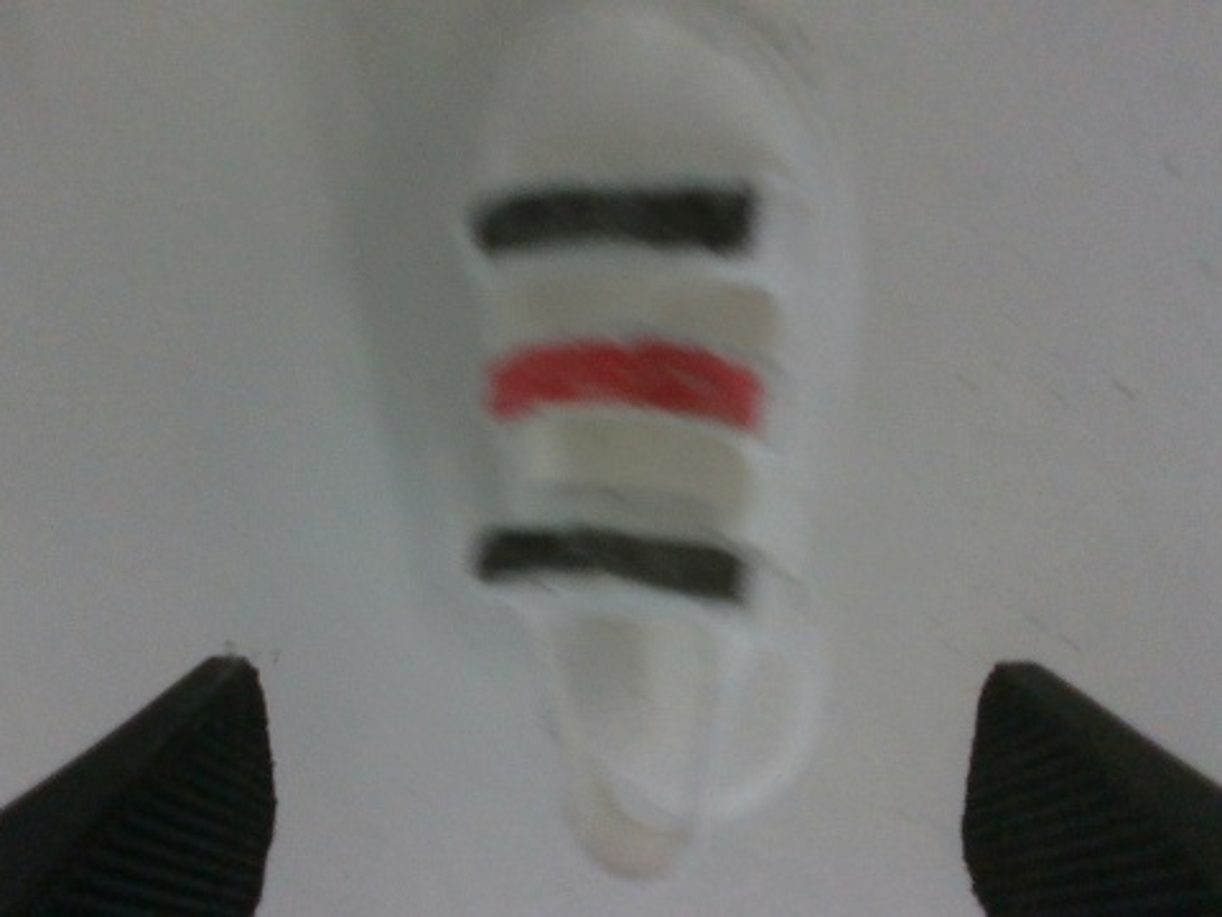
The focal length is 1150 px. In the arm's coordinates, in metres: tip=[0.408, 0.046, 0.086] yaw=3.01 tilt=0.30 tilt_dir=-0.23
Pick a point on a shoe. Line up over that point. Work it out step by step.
Shoe: pixel (625, 383)
Going straight down, the gripper lands at: (683, 603)
Offset right in the image ≈ -0.009 m
Offset up in the image ≈ 0.030 m
Image right, in the arm's axes = (cos(yaw), sin(yaw)) = (cos(3.01), sin(3.01)) = (-0.991, 0.131)
Image up, in the arm's axes = (-sin(yaw), cos(yaw)) = (-0.131, -0.991)
Move = offset right * image right + offset up * image up = -0.009 * (-0.991, 0.131) + 0.030 * (-0.131, -0.991) = (0.005, -0.031) m
Goal = tip + move = (0.408, 0.046) + (0.005, -0.031) = (0.413, 0.015) m
Length of the move = sqrt(0.005^2 + (-0.031)^2) = 0.031 m
Lined up already (within 0.02 m)? 0.031 >= 0.02, so no
